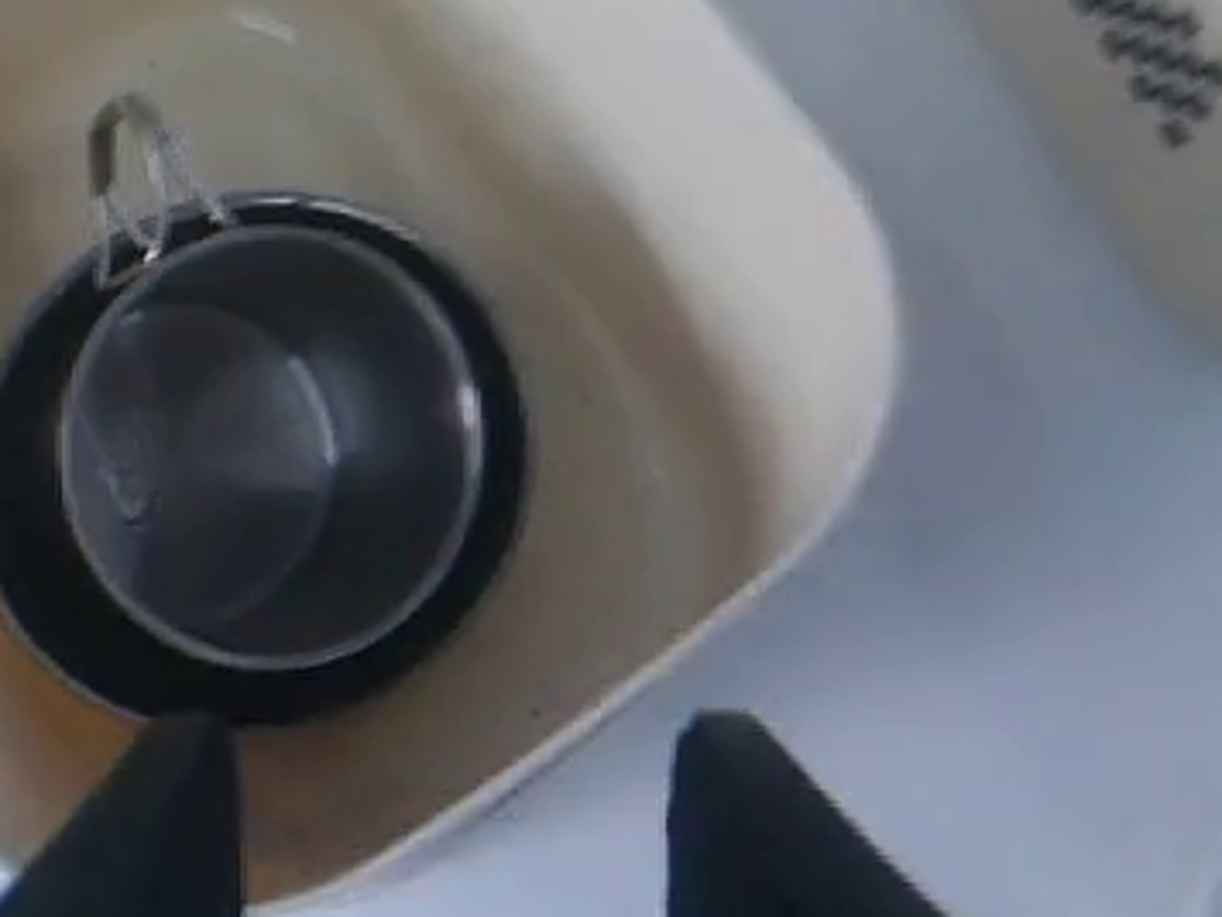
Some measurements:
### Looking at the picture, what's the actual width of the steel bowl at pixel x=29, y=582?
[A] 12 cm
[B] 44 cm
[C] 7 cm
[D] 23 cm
A

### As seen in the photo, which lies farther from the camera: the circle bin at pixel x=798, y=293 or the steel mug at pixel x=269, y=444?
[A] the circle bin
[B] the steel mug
B

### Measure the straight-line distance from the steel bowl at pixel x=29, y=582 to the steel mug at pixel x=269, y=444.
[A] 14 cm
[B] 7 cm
B

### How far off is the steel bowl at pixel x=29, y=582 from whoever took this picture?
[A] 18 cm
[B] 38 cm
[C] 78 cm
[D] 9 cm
B

